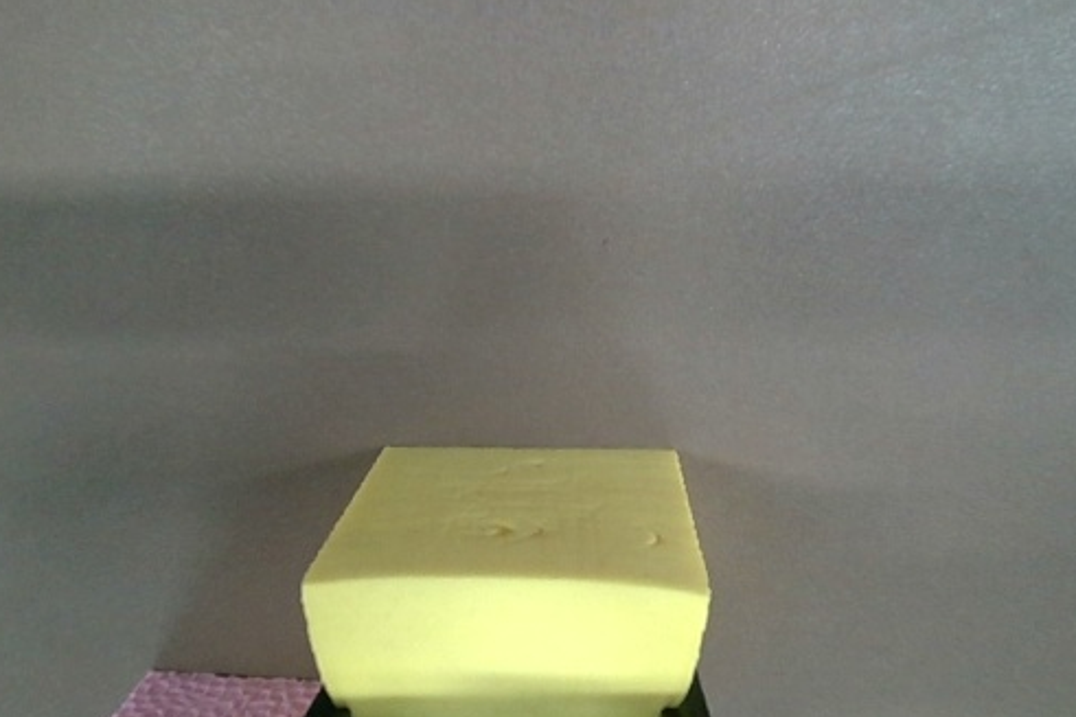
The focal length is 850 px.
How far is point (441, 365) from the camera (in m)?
0.176
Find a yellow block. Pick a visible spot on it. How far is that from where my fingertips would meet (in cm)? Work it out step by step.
Where the fingertips would meet: at (514, 689), depth ≈ 16.4 cm
Yellow block: at (505, 601), depth ≈ 12.7 cm
Ahead = object depth − fingertip depth = 12.7 − 16.4 = -3.7 cm
Right of the fingertips ≈ 0.1 cm
Down from the fingertips ≈ -2.7 cm
Distance = √(ahead² + right² + down²) = √((-3.7)² + 0.1² + (-2.7)²) = 4.6 cm
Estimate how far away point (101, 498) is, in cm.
18.7
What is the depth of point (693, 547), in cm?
13.9
